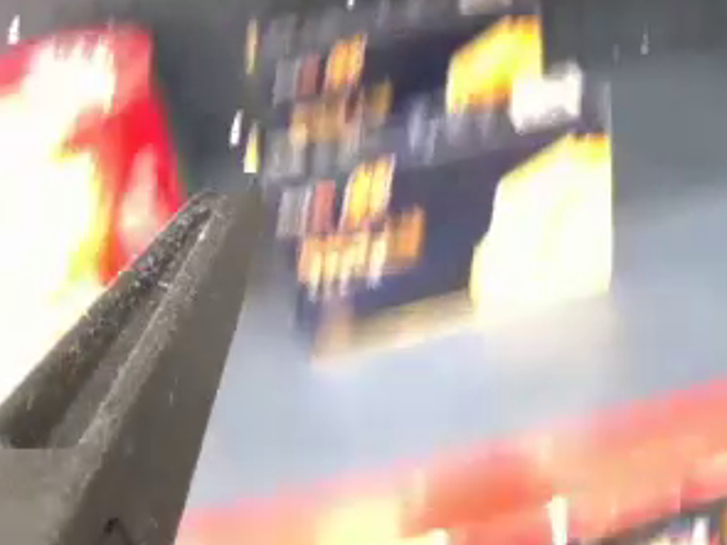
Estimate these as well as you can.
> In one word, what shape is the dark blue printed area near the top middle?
Rectangular
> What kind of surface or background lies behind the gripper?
It is a blurry, smooth-looking grey surface with brightly coloured printed items on it.
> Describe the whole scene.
A dark grey, scuffed gripper finger reaches in from the lower left. Behind it are blurred, colourful printed items, including a dark blue one with orange and yellow markings and a bright red and yellow one on the left. A reddish band runs across the lower right.
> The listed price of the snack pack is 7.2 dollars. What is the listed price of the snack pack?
7.2 dollars
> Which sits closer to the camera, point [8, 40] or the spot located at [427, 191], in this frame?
The spot located at [427, 191].
